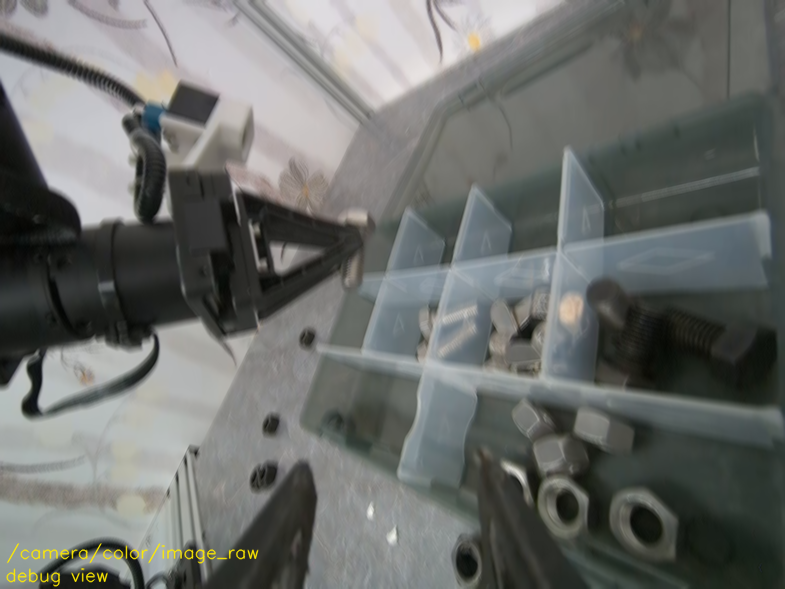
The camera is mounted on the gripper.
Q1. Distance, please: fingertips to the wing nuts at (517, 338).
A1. 15.1 centimetres away.

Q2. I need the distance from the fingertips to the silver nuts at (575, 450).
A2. Approximately 11.7 centimetres.

